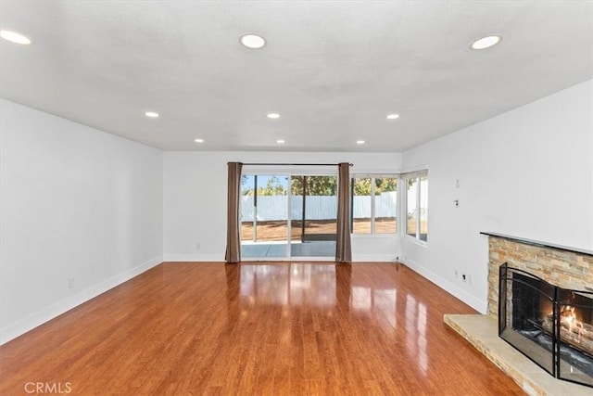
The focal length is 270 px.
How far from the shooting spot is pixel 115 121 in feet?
12.0

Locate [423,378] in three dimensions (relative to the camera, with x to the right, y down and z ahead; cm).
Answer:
(108, 152, 232)

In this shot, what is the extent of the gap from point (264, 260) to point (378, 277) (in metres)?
2.55

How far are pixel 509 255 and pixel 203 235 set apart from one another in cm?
553

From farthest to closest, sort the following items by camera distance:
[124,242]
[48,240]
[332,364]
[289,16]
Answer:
[124,242] > [48,240] > [332,364] > [289,16]

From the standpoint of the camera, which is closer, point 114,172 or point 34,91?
point 34,91

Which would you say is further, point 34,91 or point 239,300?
point 239,300

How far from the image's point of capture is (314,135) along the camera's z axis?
446cm

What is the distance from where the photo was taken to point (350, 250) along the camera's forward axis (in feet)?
20.4

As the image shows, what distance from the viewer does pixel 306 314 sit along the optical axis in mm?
3512

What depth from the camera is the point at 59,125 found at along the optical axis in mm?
3506

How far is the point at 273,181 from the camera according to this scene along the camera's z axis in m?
6.43

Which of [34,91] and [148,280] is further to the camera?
[148,280]

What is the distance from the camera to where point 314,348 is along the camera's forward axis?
2746mm

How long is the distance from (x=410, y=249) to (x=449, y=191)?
1905mm

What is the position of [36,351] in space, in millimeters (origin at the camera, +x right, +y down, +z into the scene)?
(-2522, 1493, 2664)

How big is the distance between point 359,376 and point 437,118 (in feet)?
9.88

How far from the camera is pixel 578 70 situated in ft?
6.91

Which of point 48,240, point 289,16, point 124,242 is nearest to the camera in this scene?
point 289,16

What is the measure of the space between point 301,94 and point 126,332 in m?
3.18

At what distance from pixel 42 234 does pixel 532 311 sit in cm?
540

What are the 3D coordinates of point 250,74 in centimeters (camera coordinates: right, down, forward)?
(-36, -97, 215)

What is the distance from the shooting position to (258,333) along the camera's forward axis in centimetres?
304
